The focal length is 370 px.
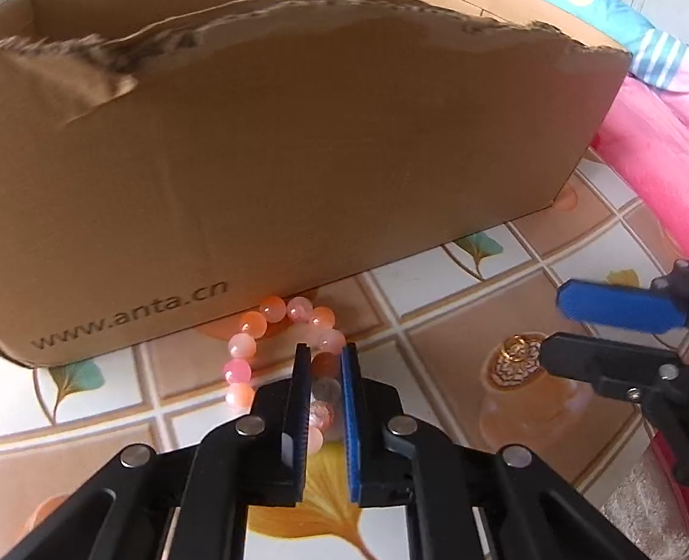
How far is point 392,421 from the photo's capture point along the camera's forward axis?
0.269ft

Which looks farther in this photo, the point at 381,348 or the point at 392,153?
the point at 381,348

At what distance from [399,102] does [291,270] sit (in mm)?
69

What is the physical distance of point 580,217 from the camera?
20.7 centimetres

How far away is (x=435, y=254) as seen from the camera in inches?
6.78

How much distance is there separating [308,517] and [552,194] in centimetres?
20.8

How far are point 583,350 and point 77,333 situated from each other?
0.172m

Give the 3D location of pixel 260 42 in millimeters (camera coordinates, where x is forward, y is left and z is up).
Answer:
(59, 16, 45)

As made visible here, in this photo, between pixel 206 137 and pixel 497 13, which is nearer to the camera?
pixel 206 137

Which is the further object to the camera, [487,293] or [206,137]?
[487,293]

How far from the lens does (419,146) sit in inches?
4.23

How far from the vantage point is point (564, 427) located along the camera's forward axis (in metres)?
0.127

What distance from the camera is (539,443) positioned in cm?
12.2

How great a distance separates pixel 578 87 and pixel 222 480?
0.180 metres

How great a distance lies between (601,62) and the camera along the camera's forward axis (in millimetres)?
110

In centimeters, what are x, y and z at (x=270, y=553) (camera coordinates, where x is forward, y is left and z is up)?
(9.1, 2.2, -8.6)

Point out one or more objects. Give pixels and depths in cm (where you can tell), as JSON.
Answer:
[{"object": "cardboard box", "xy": [234, 170], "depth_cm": 8.3}, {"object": "ring", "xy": [519, 348]}]

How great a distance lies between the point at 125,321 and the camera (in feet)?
0.358
